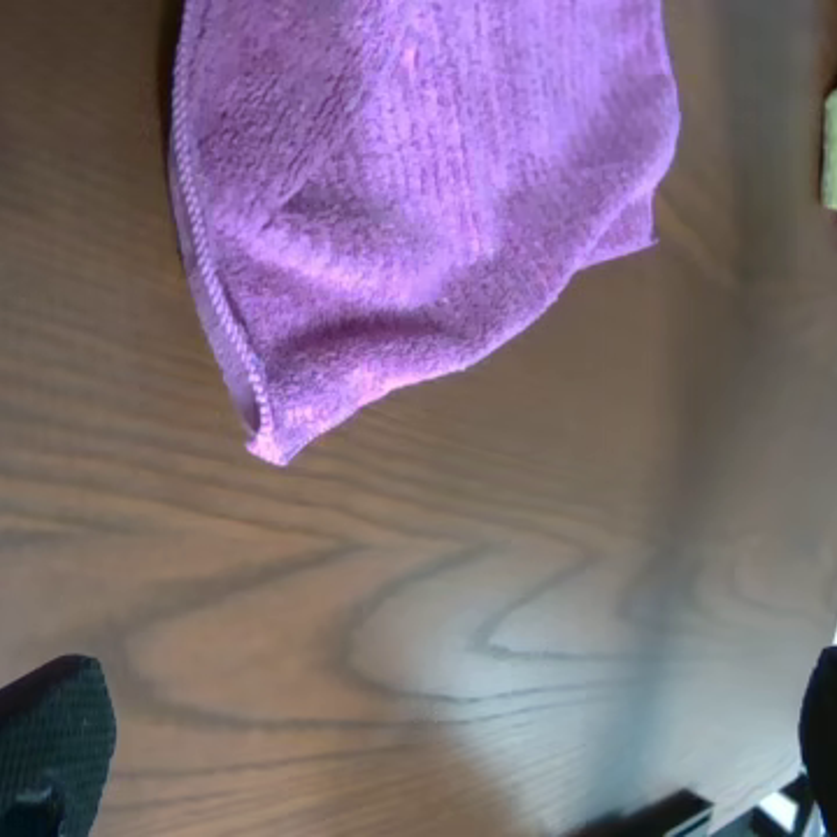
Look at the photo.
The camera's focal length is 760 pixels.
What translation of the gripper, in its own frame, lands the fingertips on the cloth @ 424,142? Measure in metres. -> left: 0.007 metres, up: 0.041 metres and forward: 0.226 metres
